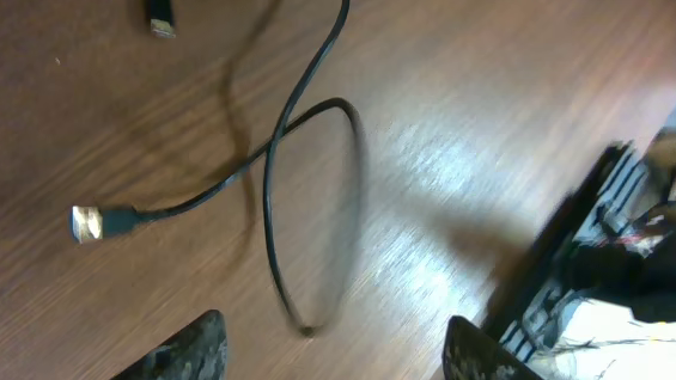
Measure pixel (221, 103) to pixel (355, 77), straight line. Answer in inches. about 4.6 inches
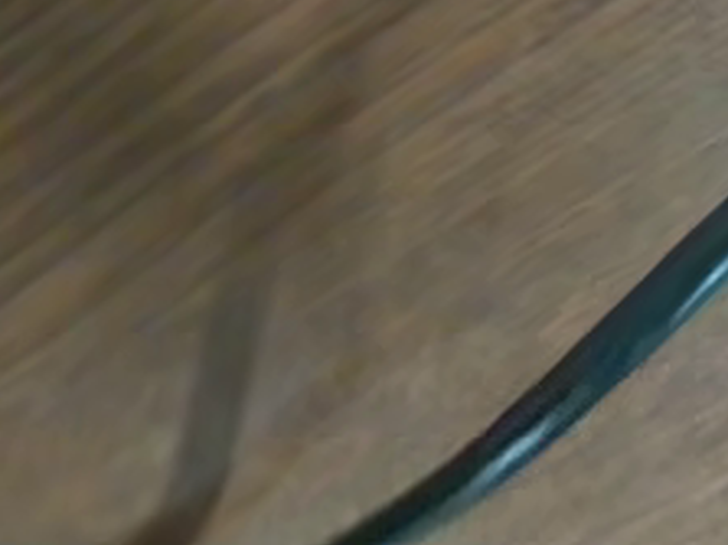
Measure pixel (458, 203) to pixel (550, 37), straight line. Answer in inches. about 1.0 inches
